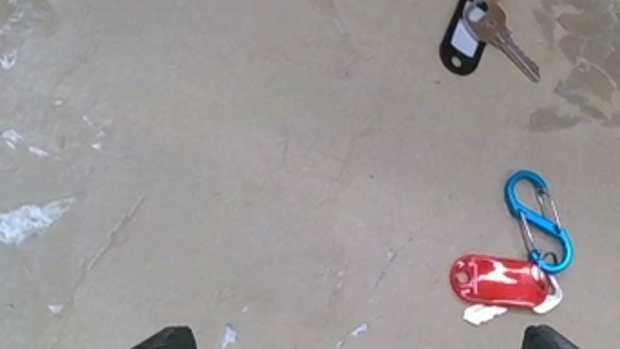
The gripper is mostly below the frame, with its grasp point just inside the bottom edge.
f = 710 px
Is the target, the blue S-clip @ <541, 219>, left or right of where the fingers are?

right

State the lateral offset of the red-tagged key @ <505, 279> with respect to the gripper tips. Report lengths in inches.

2.3 in to the right

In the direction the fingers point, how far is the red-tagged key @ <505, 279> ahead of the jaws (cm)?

11.8 cm

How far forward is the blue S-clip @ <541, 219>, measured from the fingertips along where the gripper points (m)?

0.149 m

